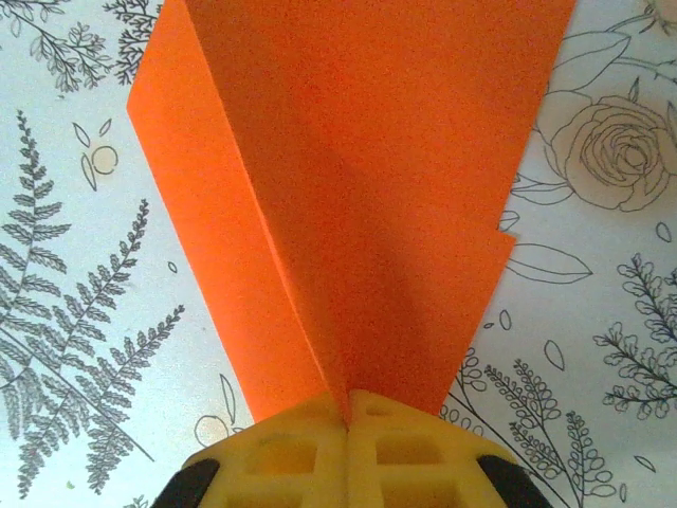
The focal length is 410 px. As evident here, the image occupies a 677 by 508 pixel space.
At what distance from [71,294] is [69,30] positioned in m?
0.070

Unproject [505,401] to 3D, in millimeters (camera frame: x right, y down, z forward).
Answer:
(37, 33, 93)

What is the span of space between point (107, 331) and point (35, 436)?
3.2cm

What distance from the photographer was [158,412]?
0.100m

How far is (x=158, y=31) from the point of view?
4.15 inches

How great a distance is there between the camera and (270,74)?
3.99 inches

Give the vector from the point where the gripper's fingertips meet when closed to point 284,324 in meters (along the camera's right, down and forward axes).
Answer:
(-0.015, -0.019, 0.004)

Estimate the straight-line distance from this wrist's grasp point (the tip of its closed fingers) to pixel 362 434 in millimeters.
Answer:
24

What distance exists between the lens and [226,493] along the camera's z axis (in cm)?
5.5

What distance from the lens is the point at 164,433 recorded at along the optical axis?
0.326 ft

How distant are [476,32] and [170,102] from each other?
7.7 centimetres

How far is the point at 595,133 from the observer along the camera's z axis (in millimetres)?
95

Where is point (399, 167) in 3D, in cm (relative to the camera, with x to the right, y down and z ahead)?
(1.4, -2.0, 9.7)

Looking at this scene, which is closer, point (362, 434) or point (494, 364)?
point (362, 434)

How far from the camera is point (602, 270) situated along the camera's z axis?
93 mm

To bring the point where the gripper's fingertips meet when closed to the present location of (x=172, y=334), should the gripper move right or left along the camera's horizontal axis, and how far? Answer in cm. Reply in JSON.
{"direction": "left", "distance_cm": 4.2}

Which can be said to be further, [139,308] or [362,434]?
[139,308]

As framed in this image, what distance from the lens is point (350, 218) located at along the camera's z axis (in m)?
0.098

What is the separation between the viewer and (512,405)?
0.304 feet

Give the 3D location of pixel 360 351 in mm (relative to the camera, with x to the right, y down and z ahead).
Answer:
(4, 23, 96)

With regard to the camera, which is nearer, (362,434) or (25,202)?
(362,434)

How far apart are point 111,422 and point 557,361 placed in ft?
0.352

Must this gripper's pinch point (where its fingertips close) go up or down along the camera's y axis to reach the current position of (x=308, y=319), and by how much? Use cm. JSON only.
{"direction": "up", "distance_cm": 2.0}

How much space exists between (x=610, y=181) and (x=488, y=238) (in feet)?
0.102

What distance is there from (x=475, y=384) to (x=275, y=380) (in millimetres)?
46
